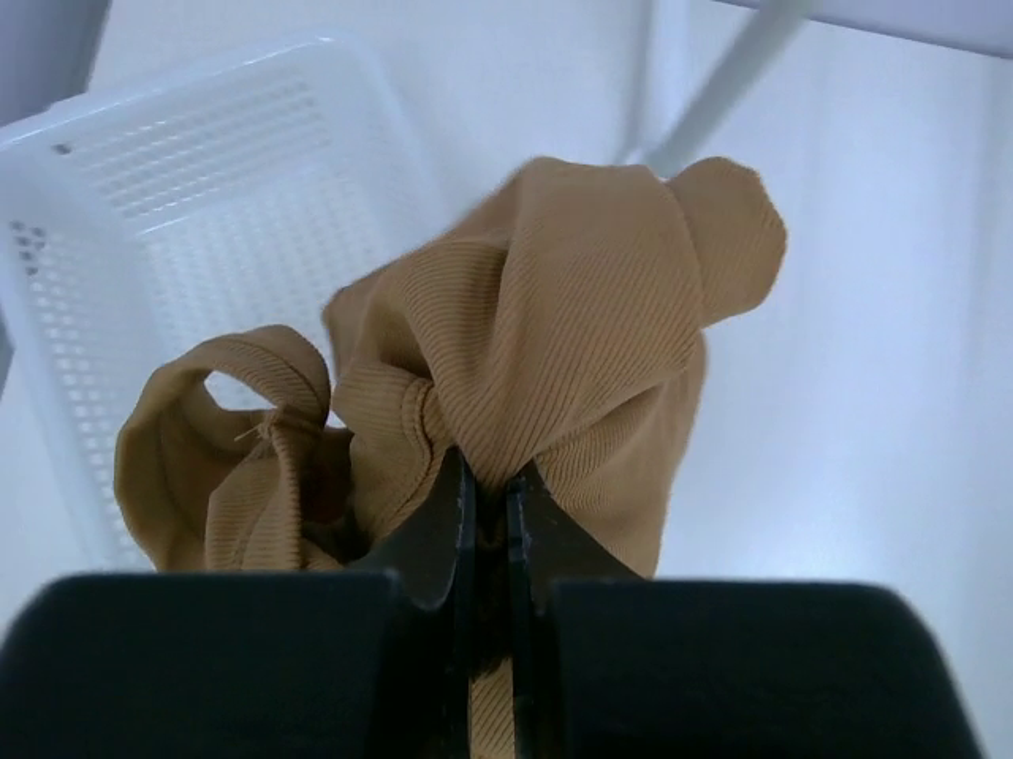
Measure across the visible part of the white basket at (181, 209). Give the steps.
Physical span: about 26.3 cm
Edge pixels: (20, 361), (445, 221)
Span in pixels = sqrt((445 - 20)^2 + (361 - 221)^2) = 447 px
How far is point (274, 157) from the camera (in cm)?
46.5
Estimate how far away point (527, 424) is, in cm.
12.3
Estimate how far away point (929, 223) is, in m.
0.518
